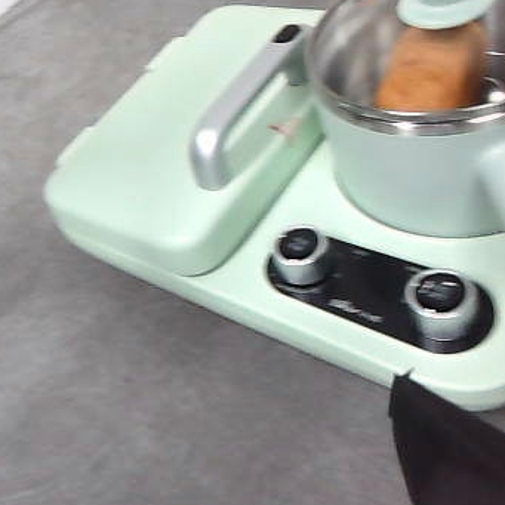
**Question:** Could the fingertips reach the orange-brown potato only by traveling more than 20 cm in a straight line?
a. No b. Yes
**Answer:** b

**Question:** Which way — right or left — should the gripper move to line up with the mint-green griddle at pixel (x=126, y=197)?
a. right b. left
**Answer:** b

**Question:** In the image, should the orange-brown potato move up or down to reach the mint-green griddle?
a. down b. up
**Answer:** a

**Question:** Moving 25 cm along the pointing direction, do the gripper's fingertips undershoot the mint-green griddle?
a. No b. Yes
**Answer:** b

